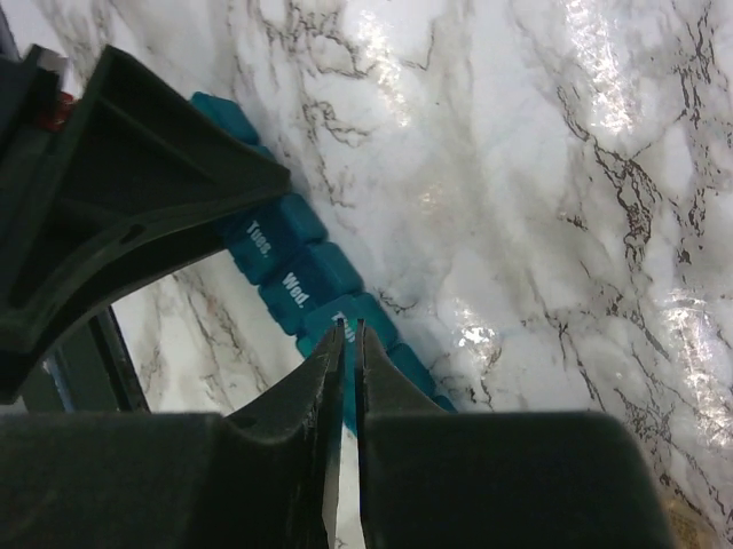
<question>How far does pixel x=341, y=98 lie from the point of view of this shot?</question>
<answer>195mm.</answer>
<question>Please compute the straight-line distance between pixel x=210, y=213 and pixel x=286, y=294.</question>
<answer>53mm.</answer>
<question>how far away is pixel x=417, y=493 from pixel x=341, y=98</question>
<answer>188mm.</answer>
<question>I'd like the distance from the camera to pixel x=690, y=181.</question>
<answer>147mm.</answer>
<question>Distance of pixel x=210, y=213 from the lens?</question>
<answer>164mm.</answer>
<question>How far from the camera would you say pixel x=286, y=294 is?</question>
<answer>201mm.</answer>
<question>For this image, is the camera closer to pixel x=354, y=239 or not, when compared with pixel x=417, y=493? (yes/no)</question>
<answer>No.</answer>
